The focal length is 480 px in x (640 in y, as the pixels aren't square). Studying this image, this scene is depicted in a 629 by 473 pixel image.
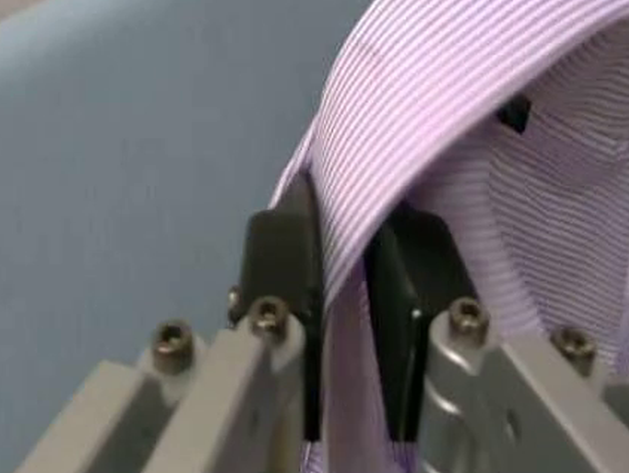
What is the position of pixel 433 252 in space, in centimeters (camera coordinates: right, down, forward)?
(2.6, 0.2, 10.8)

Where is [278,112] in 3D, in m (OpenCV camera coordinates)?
(-0.051, -0.130, 0.668)

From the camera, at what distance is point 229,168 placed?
2.054 feet

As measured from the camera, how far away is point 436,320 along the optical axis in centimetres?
9.4

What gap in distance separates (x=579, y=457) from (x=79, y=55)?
0.54m

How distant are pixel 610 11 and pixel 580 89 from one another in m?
0.04

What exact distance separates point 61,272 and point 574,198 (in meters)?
0.50

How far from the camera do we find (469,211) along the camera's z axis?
0.14 m

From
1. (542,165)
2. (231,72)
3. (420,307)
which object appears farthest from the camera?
(231,72)

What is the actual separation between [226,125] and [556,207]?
50.8 centimetres

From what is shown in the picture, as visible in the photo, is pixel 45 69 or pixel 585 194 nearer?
pixel 585 194

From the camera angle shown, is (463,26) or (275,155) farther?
(275,155)

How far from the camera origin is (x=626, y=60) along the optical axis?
0.445 feet

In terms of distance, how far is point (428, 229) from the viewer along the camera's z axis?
0.11 meters

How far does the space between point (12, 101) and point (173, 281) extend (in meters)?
0.23

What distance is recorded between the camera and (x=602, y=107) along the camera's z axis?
0.15 meters

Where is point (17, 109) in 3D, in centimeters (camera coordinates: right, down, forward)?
(-29.7, -9.5, 46.6)

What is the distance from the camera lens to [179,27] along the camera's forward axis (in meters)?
0.56

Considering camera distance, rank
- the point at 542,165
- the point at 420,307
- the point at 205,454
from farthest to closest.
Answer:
1. the point at 542,165
2. the point at 420,307
3. the point at 205,454

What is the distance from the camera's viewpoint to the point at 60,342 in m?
0.51

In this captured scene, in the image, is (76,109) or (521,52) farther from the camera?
(76,109)

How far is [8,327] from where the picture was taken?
1.577 ft

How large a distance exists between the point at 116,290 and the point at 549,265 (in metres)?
0.49
